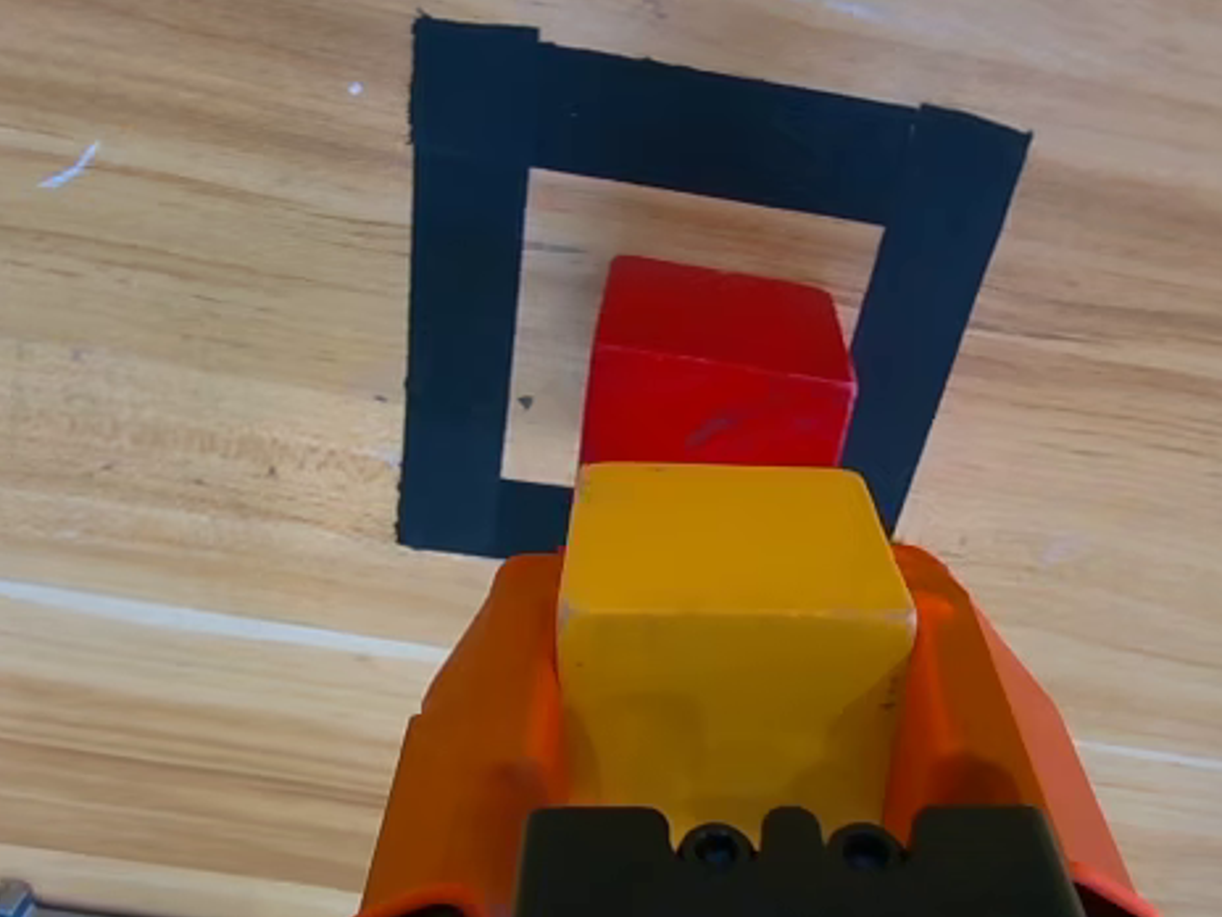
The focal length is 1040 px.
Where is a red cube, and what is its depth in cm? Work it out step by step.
Position in the image: (715, 370)
Opposite edges: (590, 359), (855, 378)
Apparent size = sqrt((855 - 590)^2 + (378 - 359)^2) = 266 px
Physical size ≈ 3.9 cm
Distance from the camera = focal length * physical size / apparent size = 1040 * 3.9 / 266 = 15.2 cm
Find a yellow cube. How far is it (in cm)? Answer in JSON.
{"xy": [733, 578], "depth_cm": 12.0}
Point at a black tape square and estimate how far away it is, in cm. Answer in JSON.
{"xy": [467, 267], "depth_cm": 18.6}
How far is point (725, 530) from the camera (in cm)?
12.8
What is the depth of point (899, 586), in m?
0.12
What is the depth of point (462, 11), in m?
0.16
